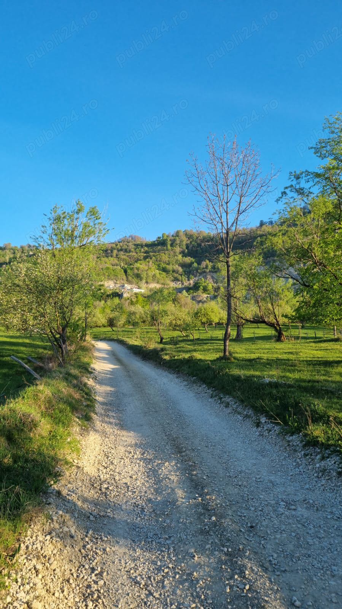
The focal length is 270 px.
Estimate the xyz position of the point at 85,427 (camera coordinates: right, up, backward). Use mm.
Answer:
(-3494, -5016, -10961)

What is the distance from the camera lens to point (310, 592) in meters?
4.18

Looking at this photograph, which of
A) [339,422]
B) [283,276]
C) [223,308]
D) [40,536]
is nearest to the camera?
[40,536]

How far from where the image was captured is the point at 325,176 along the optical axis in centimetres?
1978

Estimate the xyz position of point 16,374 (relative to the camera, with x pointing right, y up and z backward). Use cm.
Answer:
(-1524, -689, -2642)

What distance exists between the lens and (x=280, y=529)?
549cm

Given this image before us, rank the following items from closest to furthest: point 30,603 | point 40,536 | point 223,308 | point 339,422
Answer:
point 30,603
point 40,536
point 339,422
point 223,308

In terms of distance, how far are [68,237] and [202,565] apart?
98.4 feet

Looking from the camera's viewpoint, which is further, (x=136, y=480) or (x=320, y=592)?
(x=136, y=480)

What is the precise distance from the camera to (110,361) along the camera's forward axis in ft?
108

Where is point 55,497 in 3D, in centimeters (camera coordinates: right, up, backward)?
(-269, -449, -624)

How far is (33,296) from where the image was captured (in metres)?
19.6

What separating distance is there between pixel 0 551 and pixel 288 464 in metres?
7.22

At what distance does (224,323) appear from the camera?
7388cm

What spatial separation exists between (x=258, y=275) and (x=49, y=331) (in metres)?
26.1

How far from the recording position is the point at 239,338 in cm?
5150

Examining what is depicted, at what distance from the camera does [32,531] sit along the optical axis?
514 cm

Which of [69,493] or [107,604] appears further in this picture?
[69,493]

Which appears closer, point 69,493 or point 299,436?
point 69,493

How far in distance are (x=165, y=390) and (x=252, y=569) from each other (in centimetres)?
1330

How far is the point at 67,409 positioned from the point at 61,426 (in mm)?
1523

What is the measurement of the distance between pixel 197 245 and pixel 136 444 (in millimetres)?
19209

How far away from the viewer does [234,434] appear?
10.4 meters
